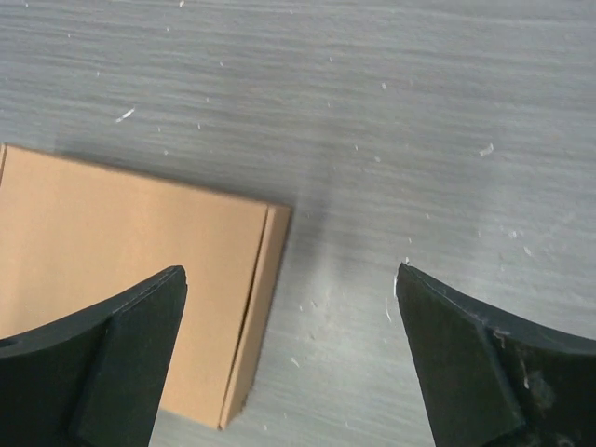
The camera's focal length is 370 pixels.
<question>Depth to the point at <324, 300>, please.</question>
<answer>It's 330mm away.</answer>
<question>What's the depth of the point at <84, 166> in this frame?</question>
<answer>I'd say 308mm.</answer>
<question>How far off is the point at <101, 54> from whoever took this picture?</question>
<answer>Maybe 374mm.</answer>
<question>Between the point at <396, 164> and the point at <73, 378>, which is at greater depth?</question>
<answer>I'd go with the point at <396, 164>.</answer>
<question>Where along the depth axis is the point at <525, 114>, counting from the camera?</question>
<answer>It's 295mm away.</answer>
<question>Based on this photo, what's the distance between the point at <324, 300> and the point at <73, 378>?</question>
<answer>About 268mm.</answer>
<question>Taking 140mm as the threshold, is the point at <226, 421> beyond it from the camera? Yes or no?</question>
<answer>Yes</answer>
